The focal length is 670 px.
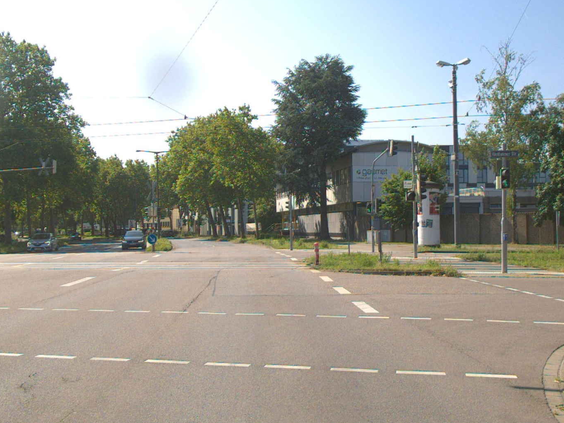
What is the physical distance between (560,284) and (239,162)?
47053 millimetres

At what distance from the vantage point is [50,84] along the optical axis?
200 ft

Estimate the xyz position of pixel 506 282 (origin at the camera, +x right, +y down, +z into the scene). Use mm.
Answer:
(5655, 1707, 16681)

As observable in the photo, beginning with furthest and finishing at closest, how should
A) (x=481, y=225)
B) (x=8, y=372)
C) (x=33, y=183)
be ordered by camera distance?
(x=33, y=183), (x=481, y=225), (x=8, y=372)

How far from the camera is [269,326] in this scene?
1004 centimetres

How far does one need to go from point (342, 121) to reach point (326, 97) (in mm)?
3165

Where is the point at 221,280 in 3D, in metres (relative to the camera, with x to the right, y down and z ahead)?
(-1.63, 1.78, 18.10)

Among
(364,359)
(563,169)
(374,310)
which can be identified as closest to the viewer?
(364,359)

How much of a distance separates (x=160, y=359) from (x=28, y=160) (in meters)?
52.9

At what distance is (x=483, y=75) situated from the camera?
46.0m

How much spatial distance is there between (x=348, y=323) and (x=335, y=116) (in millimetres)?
55659

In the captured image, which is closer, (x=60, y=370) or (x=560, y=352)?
(x=60, y=370)

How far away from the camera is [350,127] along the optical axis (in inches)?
2543

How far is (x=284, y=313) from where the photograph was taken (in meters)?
11.5

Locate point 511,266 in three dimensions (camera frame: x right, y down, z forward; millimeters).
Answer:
(7768, 1784, 22480)

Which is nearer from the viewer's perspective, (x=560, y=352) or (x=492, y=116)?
(x=560, y=352)

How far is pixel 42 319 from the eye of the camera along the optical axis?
10.9 metres

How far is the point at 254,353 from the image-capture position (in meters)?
7.91

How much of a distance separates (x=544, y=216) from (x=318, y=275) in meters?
29.2

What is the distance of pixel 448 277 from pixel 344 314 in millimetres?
7666

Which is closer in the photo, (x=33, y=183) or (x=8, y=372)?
(x=8, y=372)

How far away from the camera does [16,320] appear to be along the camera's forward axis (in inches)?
424

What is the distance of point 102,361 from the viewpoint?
7.47 m
